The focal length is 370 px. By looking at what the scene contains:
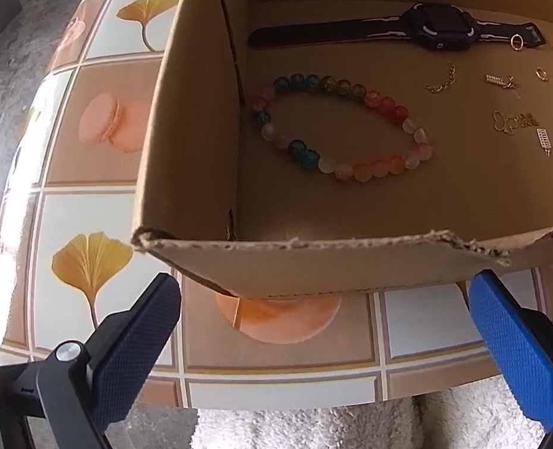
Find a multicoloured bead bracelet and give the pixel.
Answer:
(341,126)

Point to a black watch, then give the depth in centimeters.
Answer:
[436,28], 20.3 centimeters

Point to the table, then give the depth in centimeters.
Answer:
(99,155), 20.1 centimeters

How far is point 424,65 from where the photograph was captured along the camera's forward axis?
0.689ft

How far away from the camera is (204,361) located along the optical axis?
0.17 meters

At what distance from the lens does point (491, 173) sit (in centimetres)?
18.5

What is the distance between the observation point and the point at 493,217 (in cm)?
17.7

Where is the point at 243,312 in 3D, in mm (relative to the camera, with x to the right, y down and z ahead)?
(-17, 43, 173)

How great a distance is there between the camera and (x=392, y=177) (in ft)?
0.62

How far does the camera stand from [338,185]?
0.19 metres

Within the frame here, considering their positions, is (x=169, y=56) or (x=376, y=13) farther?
(x=376, y=13)

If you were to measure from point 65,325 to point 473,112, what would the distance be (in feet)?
0.90

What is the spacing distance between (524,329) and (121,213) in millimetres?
190

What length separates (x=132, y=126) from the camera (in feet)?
0.68

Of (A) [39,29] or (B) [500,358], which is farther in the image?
(A) [39,29]

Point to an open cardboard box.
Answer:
(324, 268)

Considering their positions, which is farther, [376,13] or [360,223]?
[376,13]

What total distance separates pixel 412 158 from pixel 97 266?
0.18 meters

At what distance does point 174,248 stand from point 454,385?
0.514 ft

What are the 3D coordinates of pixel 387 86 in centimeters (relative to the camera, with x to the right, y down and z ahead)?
(6.8, -8.5, 20.6)

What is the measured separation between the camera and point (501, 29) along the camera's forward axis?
21.1 cm
